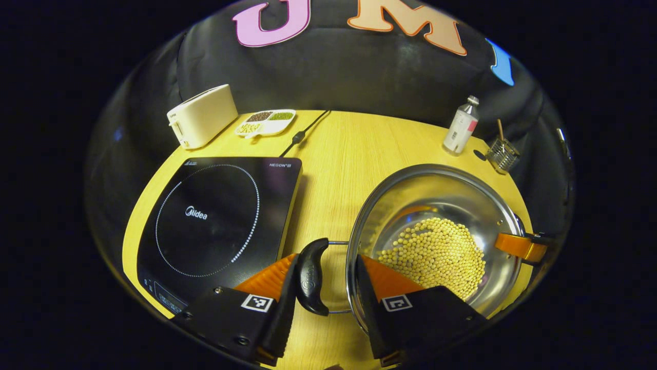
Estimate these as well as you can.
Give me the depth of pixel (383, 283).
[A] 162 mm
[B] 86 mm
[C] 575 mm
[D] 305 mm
[B] 86 mm
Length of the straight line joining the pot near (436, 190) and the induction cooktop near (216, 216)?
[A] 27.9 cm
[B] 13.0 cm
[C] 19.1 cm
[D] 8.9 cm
[A] 27.9 cm
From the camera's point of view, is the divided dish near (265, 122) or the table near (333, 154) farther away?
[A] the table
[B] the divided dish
[B] the divided dish
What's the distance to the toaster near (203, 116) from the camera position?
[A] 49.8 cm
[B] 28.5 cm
[B] 28.5 cm
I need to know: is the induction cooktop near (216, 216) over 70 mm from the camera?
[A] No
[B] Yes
[B] Yes
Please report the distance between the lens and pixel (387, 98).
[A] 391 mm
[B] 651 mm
[A] 391 mm
